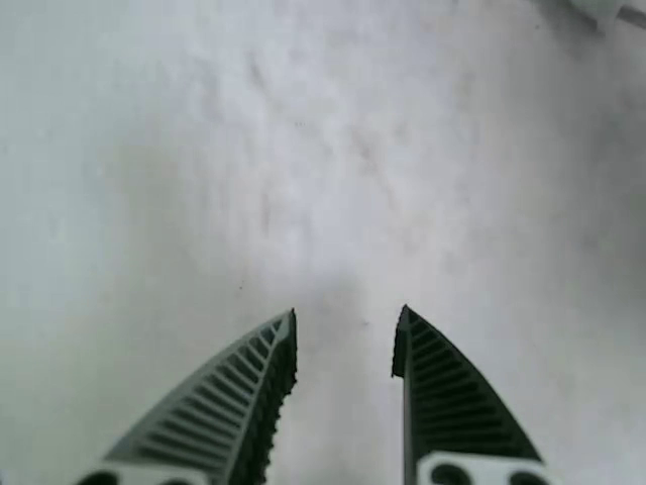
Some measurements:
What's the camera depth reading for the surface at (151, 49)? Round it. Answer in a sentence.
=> The camera sees the surface at (151, 49) at a depth of 7 in.
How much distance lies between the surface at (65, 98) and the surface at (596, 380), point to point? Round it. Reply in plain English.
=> Straight-line distance, the surface at (65, 98) to the surface at (596, 380): 9 in.
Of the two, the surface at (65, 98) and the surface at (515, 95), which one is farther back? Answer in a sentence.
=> Ranking the surface at (65, 98) and the surface at (515, 95) by depth, the farther comes out as the surface at (65, 98).
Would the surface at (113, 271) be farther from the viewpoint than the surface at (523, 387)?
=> Yep.
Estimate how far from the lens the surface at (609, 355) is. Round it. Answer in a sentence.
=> Relative to the camera, the surface at (609, 355) sits at a depth of 5 in.
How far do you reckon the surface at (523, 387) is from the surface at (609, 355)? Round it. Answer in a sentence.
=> Measured in 3D, the distance from the surface at (523, 387) to the surface at (609, 355) is 1 in.
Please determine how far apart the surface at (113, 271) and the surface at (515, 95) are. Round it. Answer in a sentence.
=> Measured in 3D, the distance from the surface at (113, 271) to the surface at (515, 95) is 6 in.
